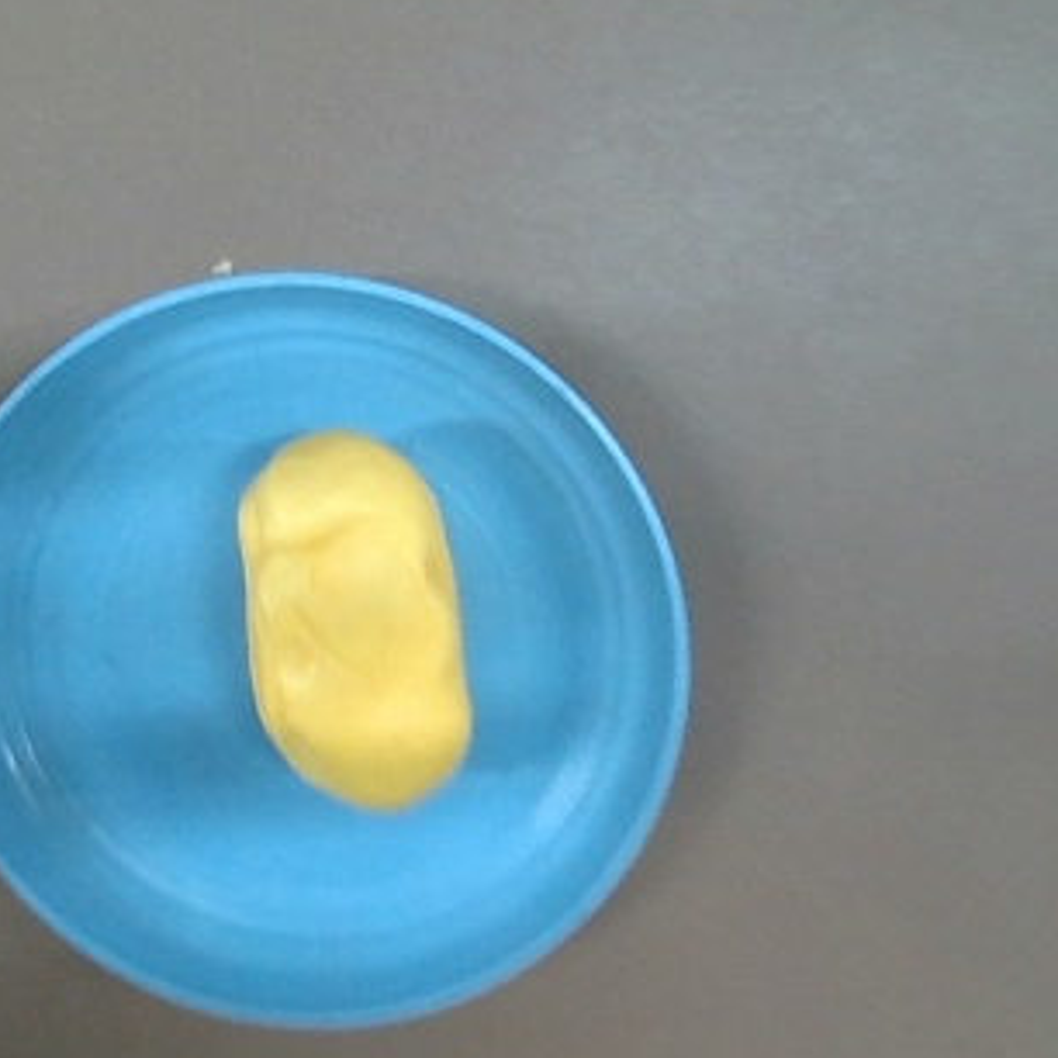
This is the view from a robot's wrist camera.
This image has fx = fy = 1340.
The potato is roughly 5.0 cm across.
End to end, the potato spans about 9.0 cm.
